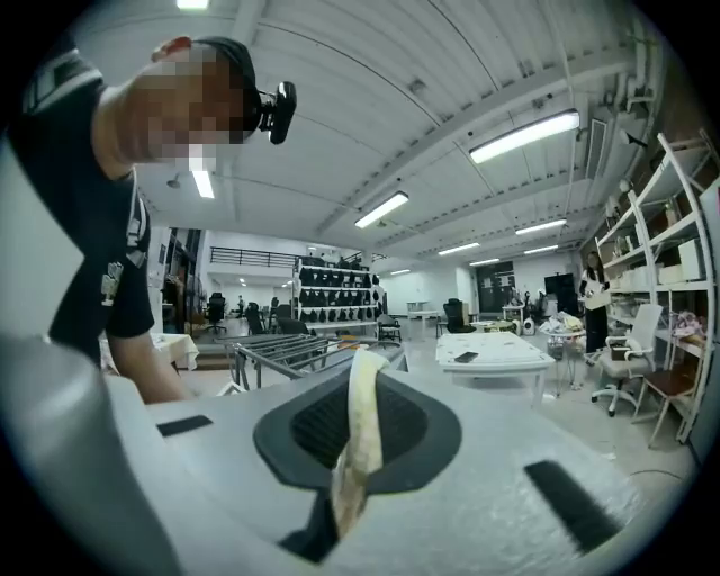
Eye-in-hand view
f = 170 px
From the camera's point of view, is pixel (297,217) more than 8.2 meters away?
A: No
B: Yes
A: No

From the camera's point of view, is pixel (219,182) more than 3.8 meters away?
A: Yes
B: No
B: No

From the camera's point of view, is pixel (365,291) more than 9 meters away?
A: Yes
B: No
B: No

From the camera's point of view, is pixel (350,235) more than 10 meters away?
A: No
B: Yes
A: No

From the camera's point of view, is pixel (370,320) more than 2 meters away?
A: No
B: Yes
B: Yes

